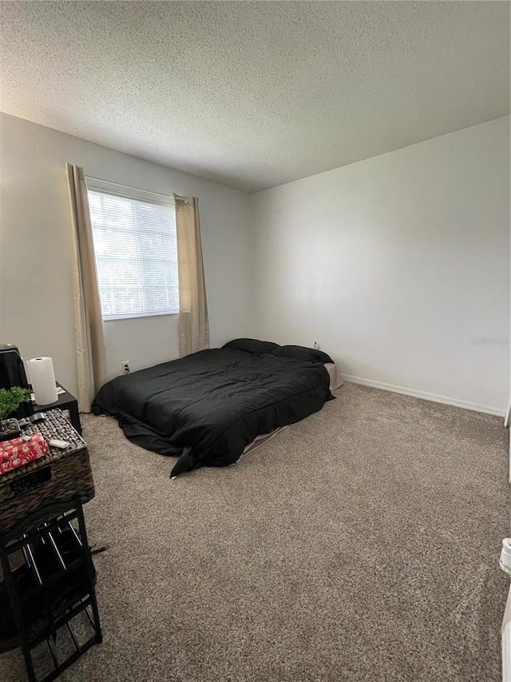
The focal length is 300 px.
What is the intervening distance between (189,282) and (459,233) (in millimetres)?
2929

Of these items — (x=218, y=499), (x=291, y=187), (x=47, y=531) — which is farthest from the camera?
(x=291, y=187)

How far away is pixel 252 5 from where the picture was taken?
147 centimetres

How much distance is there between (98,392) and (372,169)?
374cm

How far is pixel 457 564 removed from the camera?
1.35 metres

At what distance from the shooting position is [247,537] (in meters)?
1.51

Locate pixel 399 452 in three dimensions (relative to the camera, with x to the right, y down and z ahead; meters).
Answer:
(1.07, 0.83, 2.22)

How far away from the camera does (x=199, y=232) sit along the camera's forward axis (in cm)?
377

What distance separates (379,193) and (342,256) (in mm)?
761

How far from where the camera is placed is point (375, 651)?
40.8 inches

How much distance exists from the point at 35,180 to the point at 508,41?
3.47 metres

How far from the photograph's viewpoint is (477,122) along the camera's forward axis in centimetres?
258

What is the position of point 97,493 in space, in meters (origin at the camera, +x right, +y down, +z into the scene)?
(-0.97, 0.94, 1.85)

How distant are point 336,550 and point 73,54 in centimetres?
307

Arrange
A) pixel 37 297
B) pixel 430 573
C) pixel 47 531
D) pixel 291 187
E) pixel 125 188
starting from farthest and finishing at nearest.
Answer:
pixel 291 187 > pixel 125 188 > pixel 37 297 > pixel 430 573 > pixel 47 531

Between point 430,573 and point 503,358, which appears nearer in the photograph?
point 430,573

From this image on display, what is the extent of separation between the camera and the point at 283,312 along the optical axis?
4379mm

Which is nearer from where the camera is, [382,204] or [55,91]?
[55,91]

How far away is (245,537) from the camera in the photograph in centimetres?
151

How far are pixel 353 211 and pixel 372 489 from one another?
2971mm

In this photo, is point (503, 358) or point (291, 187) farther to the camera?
point (291, 187)

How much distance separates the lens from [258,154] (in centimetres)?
315

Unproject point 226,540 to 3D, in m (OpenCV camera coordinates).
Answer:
(-0.15, 1.00, 1.50)
